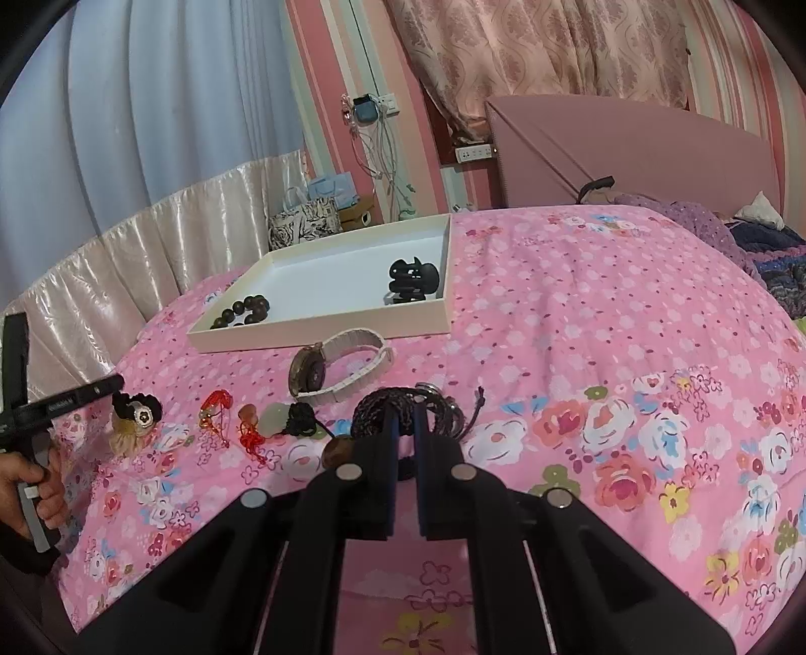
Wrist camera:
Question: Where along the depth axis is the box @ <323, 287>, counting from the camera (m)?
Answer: Approximately 0.40m.

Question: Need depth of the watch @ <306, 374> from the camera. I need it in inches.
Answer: Approximately 9in.

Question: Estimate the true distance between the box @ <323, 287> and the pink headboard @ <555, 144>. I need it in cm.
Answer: Approximately 107cm.

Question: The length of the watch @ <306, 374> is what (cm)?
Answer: Approximately 8cm.

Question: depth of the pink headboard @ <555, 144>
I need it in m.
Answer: Approximately 0.92m.

